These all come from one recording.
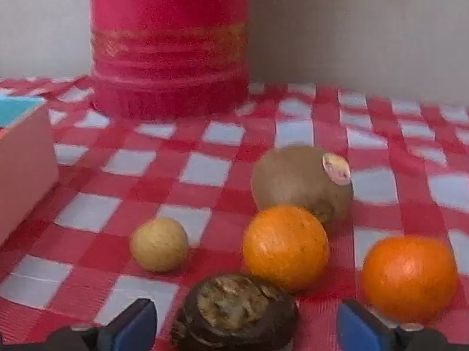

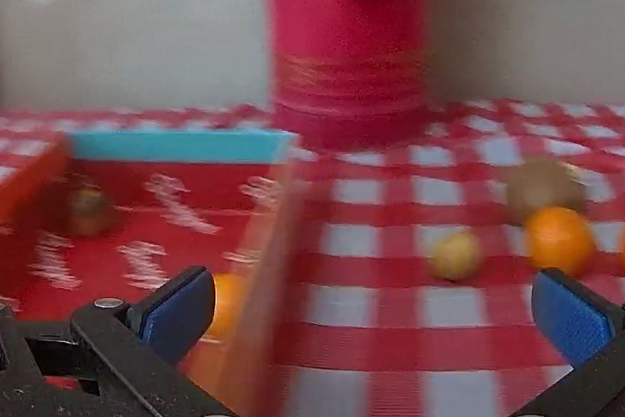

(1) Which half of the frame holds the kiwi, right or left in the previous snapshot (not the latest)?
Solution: right
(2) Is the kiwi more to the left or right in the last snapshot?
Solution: right
